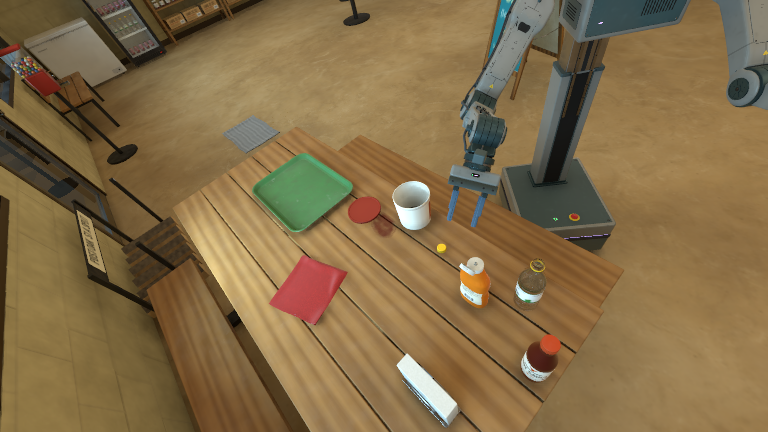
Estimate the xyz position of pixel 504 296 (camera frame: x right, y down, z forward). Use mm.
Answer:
(350, 234, 893)

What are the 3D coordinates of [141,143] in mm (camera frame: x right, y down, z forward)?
(-2889, -864, 3662)

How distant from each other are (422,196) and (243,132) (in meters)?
2.884

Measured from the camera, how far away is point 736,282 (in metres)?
1.475

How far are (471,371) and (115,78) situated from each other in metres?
7.420

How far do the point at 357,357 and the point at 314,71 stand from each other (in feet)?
12.859

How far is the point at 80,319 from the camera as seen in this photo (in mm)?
1442

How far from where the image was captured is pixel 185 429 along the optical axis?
149.3 centimetres

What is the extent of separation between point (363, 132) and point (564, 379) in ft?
7.743

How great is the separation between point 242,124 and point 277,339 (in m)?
3.124

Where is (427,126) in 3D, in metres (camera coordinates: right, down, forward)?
(0.388, -0.799, 2.743)

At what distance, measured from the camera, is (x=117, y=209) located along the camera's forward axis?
2.900 meters

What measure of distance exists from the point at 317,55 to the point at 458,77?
218.1cm

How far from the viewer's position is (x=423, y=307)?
921mm

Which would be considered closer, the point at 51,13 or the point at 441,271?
the point at 441,271

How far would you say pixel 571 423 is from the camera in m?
1.271

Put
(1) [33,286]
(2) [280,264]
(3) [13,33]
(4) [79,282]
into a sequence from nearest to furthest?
(2) [280,264]
(1) [33,286]
(4) [79,282]
(3) [13,33]

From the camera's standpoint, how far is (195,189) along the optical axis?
285.0cm

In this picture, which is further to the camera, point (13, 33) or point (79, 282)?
point (13, 33)

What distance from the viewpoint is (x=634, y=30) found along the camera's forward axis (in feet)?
3.110

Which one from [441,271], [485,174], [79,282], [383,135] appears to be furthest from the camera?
[383,135]

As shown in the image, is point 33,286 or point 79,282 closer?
point 33,286

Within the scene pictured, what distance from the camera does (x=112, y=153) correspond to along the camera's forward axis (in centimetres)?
359.5
